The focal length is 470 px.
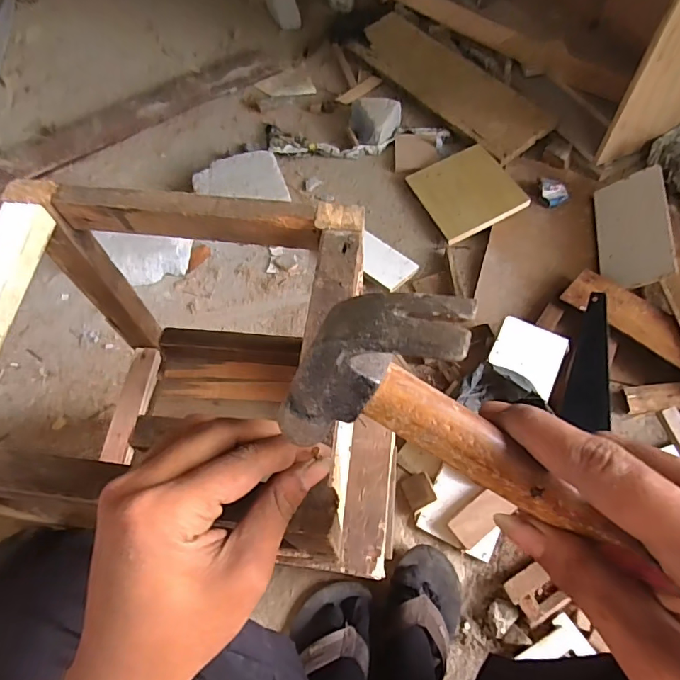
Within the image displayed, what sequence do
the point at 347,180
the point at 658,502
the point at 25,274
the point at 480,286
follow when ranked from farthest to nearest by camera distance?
the point at 347,180
the point at 480,286
the point at 25,274
the point at 658,502

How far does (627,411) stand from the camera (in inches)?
31.91

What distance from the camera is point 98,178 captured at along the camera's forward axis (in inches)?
46.68

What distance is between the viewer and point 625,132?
41.81 inches

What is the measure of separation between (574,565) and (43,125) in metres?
1.543

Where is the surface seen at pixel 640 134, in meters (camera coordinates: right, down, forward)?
(0.701, -0.478, 1.088)

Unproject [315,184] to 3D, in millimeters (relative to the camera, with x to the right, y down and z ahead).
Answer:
(-58, -375, 1151)

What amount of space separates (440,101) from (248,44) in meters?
0.646

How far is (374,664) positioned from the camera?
24.61 inches

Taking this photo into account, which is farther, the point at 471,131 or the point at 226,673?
the point at 471,131

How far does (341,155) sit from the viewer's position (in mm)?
1186

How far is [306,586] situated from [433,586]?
191 millimetres

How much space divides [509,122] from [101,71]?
1.182m

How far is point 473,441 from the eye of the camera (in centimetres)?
16.7

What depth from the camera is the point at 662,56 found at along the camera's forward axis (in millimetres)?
918

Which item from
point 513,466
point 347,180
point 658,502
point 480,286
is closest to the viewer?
point 658,502

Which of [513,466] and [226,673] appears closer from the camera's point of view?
[513,466]

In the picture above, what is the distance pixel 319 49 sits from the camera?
1.428 m

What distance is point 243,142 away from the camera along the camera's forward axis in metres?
1.251

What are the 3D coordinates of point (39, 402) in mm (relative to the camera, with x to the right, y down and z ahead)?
(-547, 114, 879)

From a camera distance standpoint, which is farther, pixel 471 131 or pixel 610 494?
pixel 471 131

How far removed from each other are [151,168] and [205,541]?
123.1 cm

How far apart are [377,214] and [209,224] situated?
808 mm
